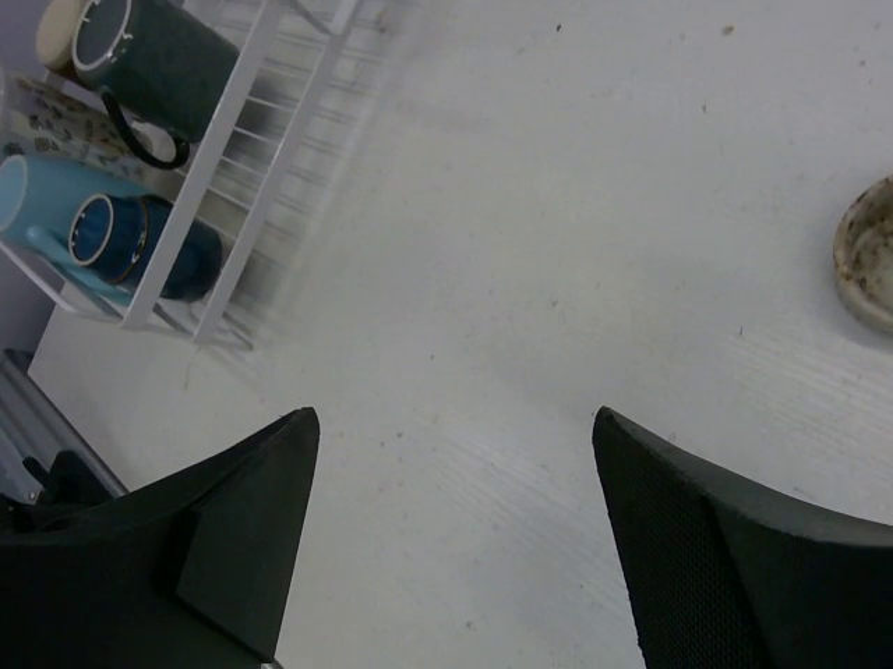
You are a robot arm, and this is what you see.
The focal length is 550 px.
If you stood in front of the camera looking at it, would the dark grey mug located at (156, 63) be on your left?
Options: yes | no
no
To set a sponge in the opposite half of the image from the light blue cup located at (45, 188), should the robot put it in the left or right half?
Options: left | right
right
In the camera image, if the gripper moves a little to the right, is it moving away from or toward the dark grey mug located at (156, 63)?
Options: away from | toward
away from
